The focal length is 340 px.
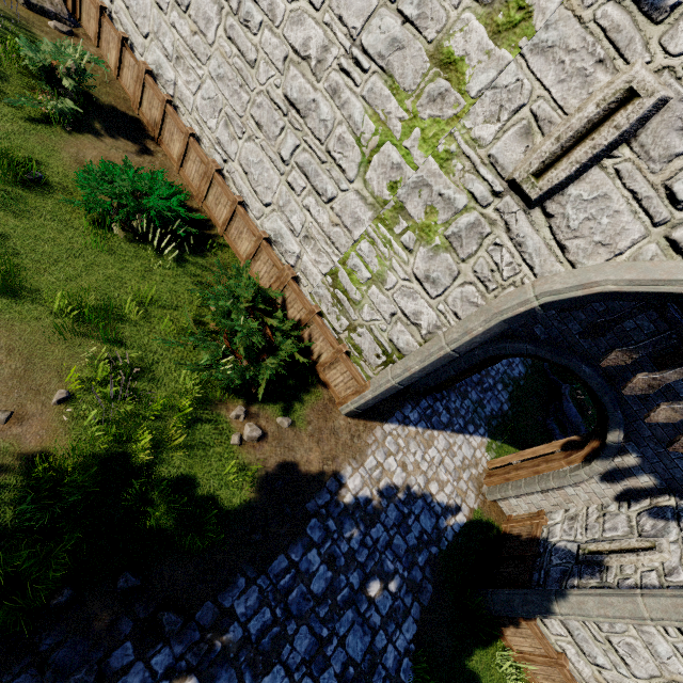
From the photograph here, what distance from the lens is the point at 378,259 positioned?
6.09m

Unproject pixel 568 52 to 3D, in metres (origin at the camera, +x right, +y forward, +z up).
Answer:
(2.53, 3.80, 3.22)

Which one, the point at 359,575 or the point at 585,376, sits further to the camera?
the point at 585,376

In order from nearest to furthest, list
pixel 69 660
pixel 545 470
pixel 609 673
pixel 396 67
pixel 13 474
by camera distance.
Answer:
1. pixel 69 660
2. pixel 13 474
3. pixel 396 67
4. pixel 609 673
5. pixel 545 470

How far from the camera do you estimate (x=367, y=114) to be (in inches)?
212

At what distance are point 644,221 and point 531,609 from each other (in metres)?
6.80

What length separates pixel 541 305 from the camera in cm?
460

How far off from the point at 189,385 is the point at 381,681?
5735 millimetres

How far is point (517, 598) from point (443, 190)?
7.60 meters

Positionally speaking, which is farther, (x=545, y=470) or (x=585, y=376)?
(x=545, y=470)

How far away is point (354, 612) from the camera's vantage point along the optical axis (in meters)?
5.76

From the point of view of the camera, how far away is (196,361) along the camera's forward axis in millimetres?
5715

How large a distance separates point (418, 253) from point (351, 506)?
492 cm

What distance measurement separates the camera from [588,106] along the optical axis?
3.76 metres

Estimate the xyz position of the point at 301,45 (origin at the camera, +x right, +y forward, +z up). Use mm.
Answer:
(-664, 5668, 4915)

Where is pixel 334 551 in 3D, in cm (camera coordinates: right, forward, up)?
(-12, 607, -373)

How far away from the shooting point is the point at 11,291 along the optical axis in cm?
518

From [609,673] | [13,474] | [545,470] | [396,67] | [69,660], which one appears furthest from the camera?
[545,470]

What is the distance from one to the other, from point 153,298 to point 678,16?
7839 millimetres

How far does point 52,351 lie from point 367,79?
6291 mm

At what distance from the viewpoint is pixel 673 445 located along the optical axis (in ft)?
16.1

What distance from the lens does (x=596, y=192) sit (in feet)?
13.3

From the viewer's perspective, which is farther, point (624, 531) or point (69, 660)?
point (624, 531)
